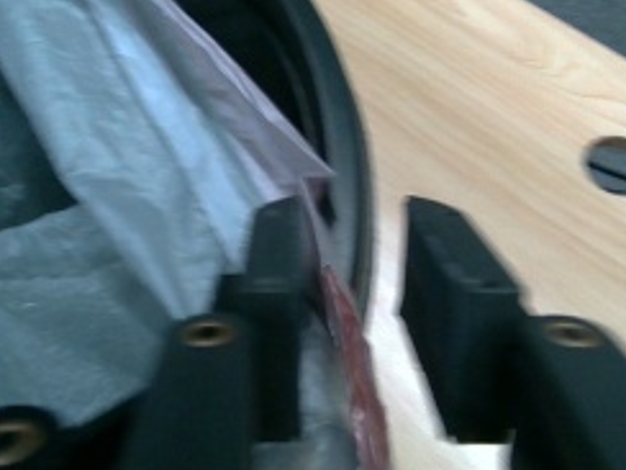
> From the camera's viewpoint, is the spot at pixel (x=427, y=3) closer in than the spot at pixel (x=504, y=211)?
No
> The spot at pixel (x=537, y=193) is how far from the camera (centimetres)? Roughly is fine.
40
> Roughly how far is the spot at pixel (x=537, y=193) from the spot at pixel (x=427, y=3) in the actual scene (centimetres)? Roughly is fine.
20
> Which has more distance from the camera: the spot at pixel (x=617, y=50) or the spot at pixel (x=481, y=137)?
spot at pixel (x=617, y=50)
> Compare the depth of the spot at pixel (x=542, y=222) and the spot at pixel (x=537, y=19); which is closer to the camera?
spot at pixel (x=542, y=222)
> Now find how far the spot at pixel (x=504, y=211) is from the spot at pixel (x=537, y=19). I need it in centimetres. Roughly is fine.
18
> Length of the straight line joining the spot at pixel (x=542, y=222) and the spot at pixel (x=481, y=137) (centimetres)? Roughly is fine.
8
